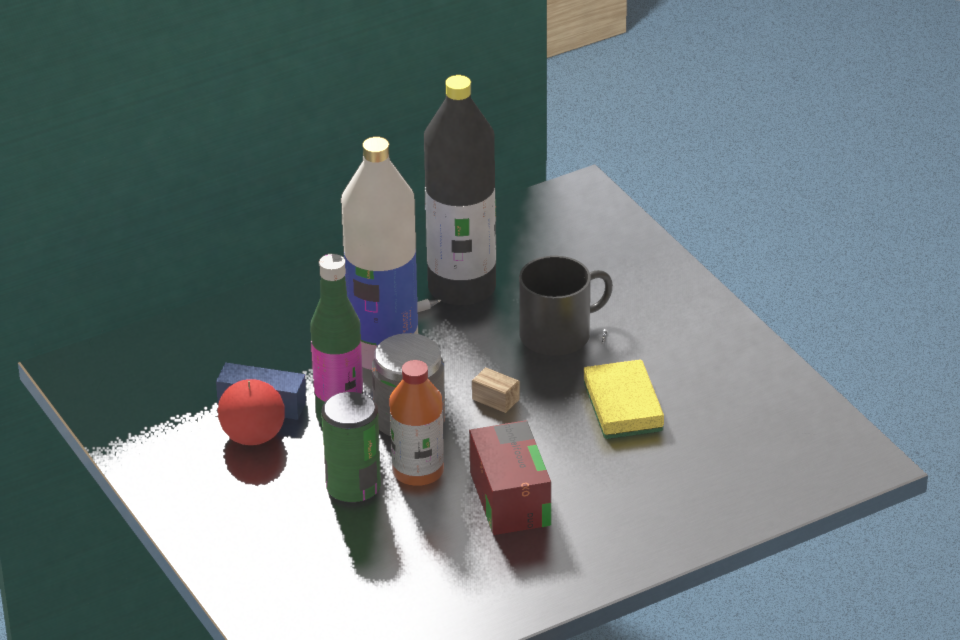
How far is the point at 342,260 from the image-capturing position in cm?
377.9

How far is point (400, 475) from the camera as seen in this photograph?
3.809 meters

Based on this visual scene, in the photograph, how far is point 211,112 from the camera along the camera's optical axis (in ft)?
13.587

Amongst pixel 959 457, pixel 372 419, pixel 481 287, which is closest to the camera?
pixel 372 419

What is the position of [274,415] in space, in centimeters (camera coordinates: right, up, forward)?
(-24.6, -11.4, 383.6)

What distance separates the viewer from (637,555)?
3.706 meters

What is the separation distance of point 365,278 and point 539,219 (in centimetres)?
40.8

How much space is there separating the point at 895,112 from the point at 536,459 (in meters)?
2.440

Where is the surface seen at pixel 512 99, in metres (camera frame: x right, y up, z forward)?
(0.045, 0.303, 4.398)

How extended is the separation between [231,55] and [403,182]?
377 mm

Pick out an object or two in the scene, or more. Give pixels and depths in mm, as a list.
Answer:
- bottle (460,199): 3988 mm

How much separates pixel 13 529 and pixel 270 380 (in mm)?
625

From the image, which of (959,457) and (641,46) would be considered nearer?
(959,457)

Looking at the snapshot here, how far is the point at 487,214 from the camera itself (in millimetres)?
4022

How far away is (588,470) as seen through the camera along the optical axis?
12.557ft

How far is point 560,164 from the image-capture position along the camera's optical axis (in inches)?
231.65

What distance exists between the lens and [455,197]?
3987 mm

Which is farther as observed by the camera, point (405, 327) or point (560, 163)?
point (560, 163)
